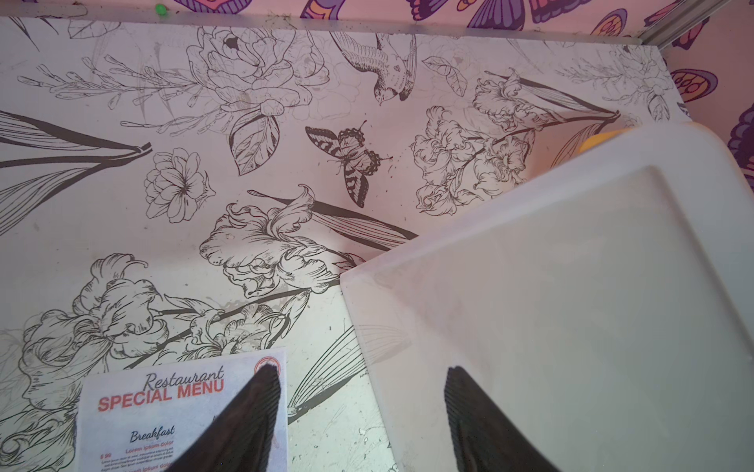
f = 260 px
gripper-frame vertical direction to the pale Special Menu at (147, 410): down
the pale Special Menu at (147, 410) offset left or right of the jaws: 16 centimetres to the left
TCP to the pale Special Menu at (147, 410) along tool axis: 5 centimetres
